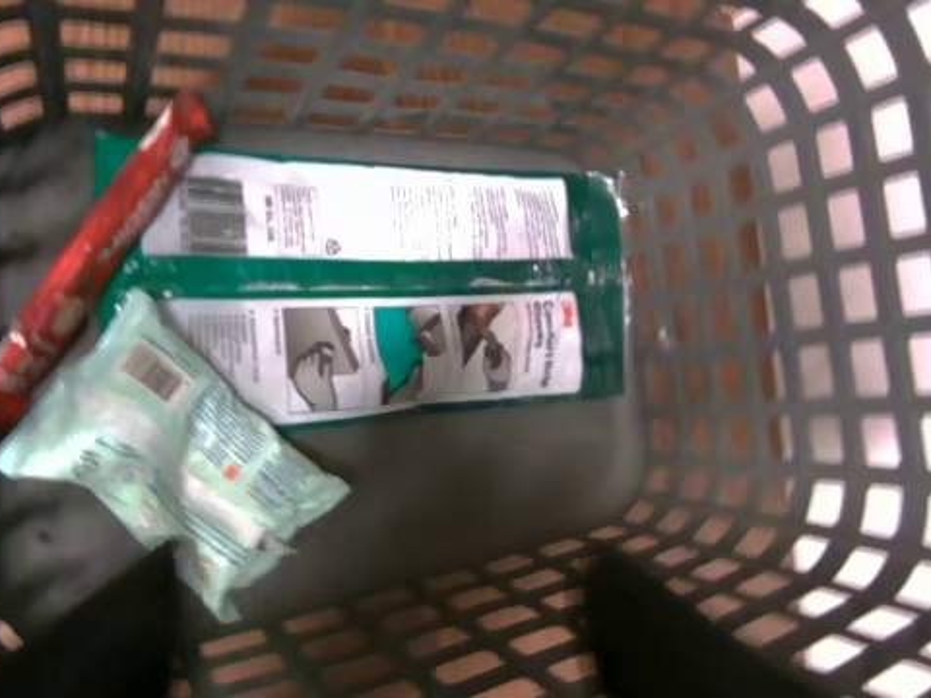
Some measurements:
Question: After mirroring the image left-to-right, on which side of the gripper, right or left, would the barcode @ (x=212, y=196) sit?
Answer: Right

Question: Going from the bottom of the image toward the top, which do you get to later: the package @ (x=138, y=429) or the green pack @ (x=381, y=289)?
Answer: The green pack

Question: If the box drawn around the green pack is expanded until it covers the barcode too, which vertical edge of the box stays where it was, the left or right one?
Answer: Right

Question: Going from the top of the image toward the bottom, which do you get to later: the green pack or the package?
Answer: The package

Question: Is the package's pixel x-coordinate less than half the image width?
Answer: Yes

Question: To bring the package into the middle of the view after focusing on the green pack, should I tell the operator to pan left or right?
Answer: Left

